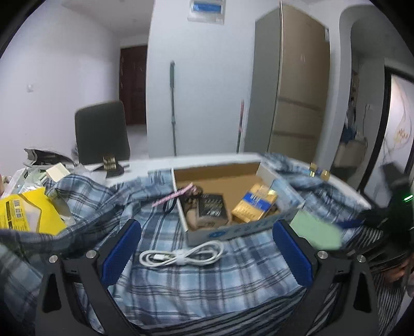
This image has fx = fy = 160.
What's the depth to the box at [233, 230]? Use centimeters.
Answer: 23.4cm
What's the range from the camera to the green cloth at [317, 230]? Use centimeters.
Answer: 19.4cm
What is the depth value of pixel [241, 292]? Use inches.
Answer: 6.5in
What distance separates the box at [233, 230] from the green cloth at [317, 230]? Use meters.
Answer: 0.138m
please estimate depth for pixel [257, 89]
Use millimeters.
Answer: 1186mm
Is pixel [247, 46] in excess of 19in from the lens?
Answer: Yes
